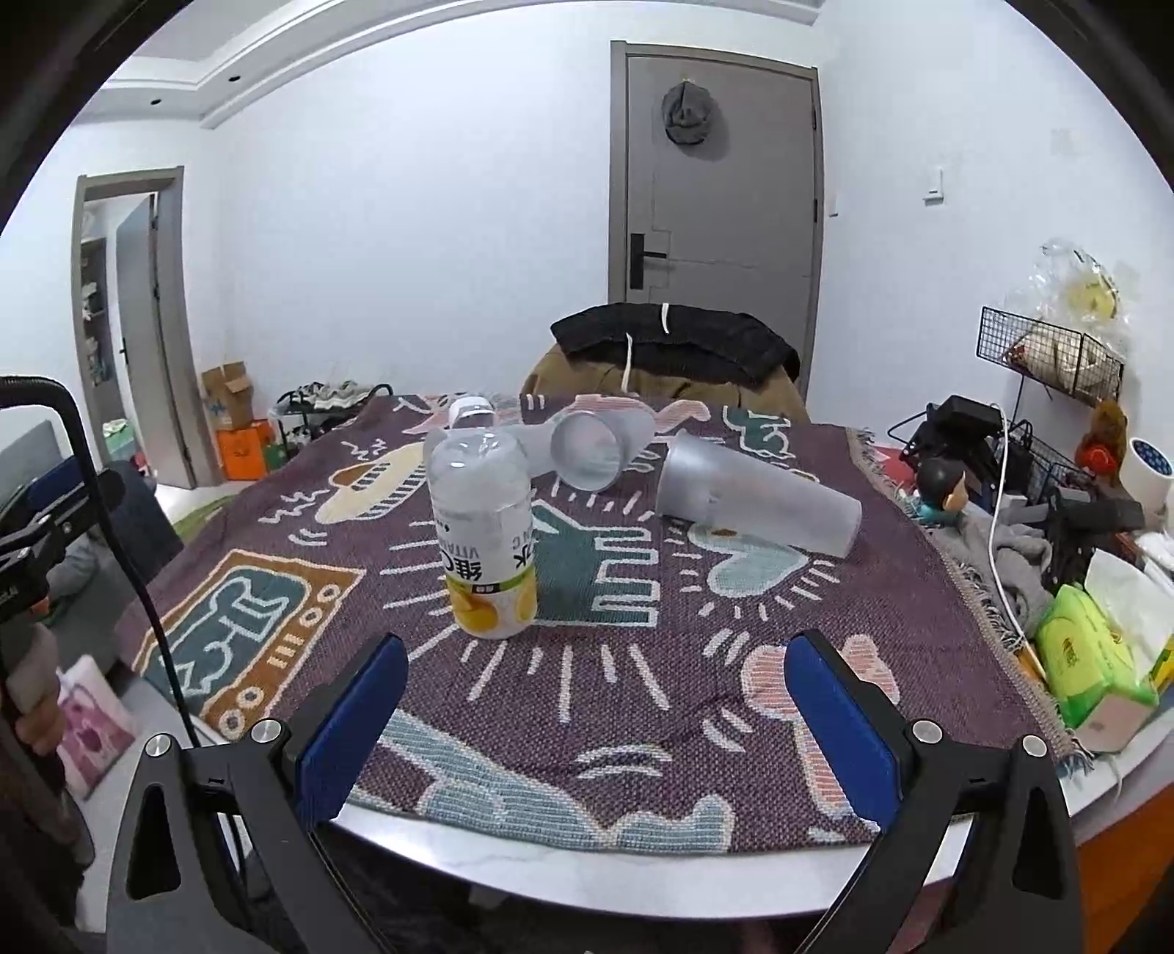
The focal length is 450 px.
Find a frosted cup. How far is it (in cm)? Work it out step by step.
Pixel: (711, 485)
Endpoints: (751, 536), (769, 464)
Span in the image = √((769 − 751)² + (536 − 464)²) = 74 px
Actual span ≈ 6.8 cm
Distance from the camera = focal length × actual span / span in the image = 450 × 6.8 / 74 = 41.4 cm
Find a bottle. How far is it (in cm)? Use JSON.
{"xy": [478, 472], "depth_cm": 24.6}
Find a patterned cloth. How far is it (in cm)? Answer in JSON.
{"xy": [637, 720], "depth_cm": 24.2}
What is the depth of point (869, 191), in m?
1.016
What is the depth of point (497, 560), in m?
0.265
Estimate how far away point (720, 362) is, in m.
0.788
